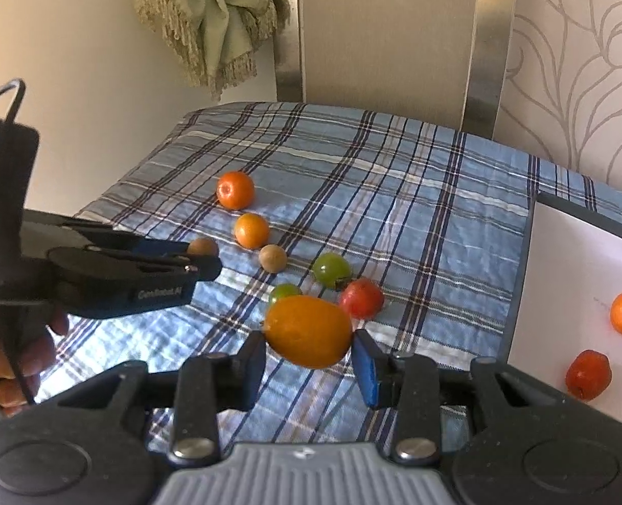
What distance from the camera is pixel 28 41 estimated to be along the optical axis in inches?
13.58

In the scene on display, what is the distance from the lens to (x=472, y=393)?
0.078 meters

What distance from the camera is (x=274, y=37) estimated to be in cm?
57.7

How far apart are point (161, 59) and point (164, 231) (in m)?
0.391

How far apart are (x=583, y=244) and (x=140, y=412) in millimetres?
408

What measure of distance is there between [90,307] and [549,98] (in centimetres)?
64.5

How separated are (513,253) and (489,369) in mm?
287

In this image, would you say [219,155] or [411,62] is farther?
[411,62]

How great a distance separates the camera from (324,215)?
0.372 metres

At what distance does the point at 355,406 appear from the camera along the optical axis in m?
0.221

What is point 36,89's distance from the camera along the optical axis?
1.299 feet

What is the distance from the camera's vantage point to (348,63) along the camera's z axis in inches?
22.27

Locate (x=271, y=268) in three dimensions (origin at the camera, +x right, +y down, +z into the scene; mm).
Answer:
(-32, 13, 308)

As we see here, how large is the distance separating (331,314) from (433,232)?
0.782 ft

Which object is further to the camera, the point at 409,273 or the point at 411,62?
the point at 411,62

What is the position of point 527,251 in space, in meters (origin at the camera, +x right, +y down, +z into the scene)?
(0.172, 0.000, 0.267)

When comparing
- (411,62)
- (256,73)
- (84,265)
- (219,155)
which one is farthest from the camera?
(256,73)

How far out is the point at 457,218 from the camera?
365 mm

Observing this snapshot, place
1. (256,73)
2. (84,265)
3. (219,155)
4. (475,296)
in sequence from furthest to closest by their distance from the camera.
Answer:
(256,73)
(219,155)
(475,296)
(84,265)

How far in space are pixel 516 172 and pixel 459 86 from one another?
0.582 ft

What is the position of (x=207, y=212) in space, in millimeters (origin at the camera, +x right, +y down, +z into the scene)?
(-106, -41, 380)

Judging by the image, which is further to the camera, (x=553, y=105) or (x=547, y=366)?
(x=553, y=105)

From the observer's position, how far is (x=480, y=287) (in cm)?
29.5
